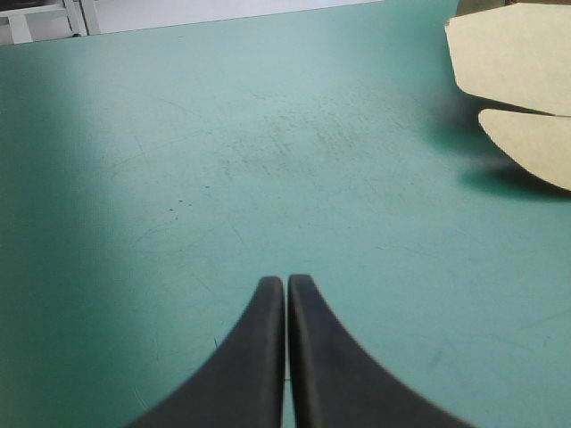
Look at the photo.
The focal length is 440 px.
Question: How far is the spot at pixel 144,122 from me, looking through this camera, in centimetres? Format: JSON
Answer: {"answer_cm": 49.3}

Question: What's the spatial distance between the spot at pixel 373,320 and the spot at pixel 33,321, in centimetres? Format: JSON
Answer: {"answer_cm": 22.7}

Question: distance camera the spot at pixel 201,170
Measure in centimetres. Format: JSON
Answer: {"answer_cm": 42.6}

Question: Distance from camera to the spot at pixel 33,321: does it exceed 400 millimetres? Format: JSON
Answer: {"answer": false}

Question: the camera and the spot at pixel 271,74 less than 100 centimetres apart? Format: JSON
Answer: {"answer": true}

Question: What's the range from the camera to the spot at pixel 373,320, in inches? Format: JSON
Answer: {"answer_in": 11.8}

